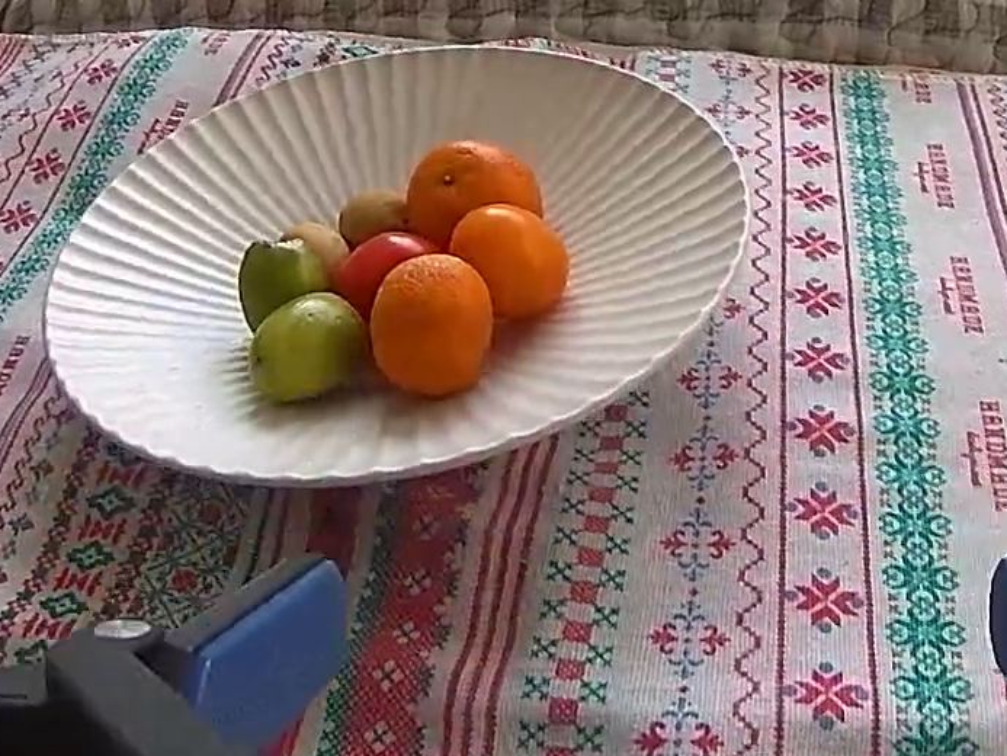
Query: Pushing it toward the image centre, which direction does the white ribbed plate @ <147, 339> go: right or left?
Result: Right.
Query: Suppose the white ribbed plate @ <147, 339> gets nudged to the left in the picture; would it end up more centred?
Result: No.
